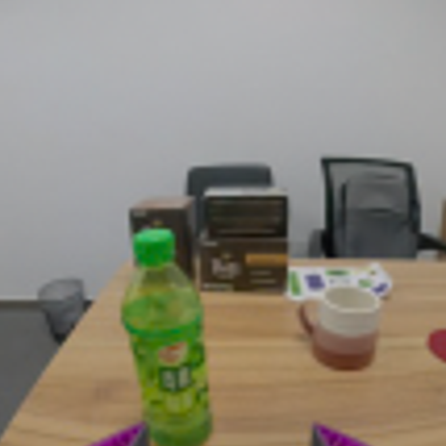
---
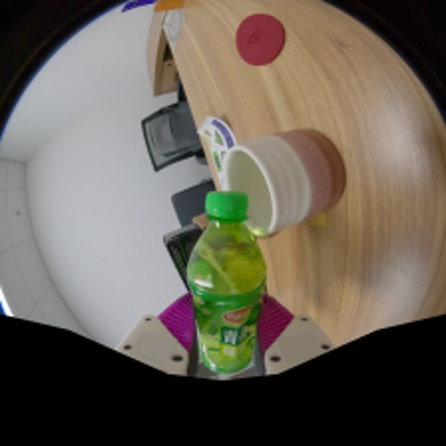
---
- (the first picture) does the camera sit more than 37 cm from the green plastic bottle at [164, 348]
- No.
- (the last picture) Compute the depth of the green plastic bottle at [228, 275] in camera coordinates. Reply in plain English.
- 9.3 cm or so.
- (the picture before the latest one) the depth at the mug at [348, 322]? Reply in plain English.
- The camera is 37.7 cm from the mug at [348, 322].
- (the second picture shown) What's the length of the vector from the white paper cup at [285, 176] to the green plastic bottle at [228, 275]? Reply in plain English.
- 6.9 cm or so.
